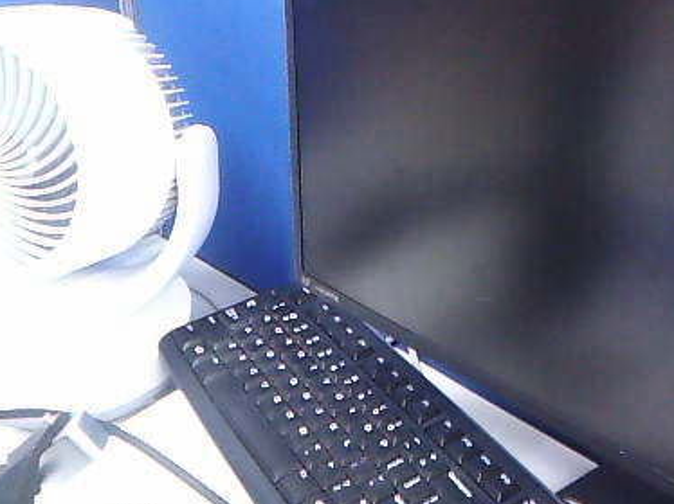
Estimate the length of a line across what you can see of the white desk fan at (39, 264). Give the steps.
True size ≈ 29.7 cm
Edge pixels: (39, 6), (39, 404)
Size in the image = 404 − 6 = 398 px
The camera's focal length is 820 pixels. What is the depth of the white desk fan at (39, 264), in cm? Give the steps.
Depth = focal length × true size ÷ size in the image = 820 × 29.7 ÷ 398 = 61.2 cm
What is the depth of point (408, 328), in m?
0.47
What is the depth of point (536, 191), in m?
0.37
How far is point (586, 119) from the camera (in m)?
0.34
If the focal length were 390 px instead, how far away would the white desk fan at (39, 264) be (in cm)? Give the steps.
Depth = focal length × true size ÷ size in the image = 390 × 29.7 ÷ 398 = 29.1 cm
